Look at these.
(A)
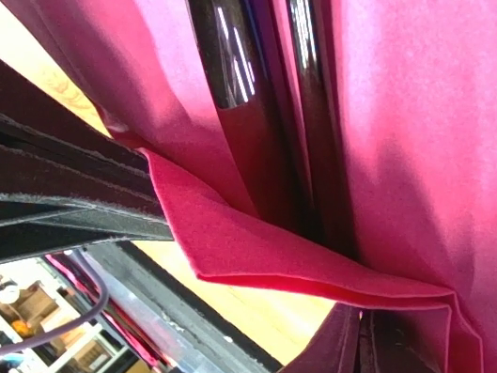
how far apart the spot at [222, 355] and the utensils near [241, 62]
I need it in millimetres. 346 millimetres
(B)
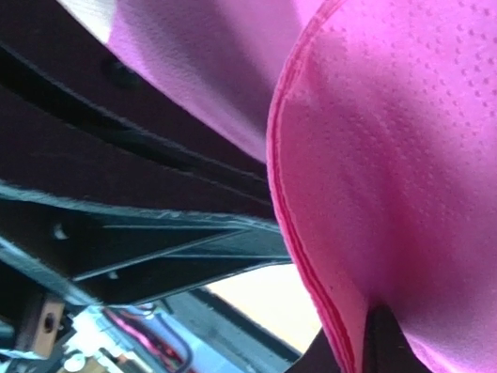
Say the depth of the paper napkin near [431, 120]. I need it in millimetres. 104 millimetres
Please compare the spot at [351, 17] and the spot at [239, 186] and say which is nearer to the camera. The spot at [351, 17]
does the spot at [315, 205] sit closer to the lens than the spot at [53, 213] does Yes
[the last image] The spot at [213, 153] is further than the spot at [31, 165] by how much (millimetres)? 26 millimetres
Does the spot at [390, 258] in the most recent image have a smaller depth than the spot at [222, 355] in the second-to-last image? Yes
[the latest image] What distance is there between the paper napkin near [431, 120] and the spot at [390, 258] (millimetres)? 34 millimetres
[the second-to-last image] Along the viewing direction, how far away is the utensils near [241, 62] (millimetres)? 105 millimetres
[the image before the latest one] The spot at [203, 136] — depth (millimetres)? 141 millimetres
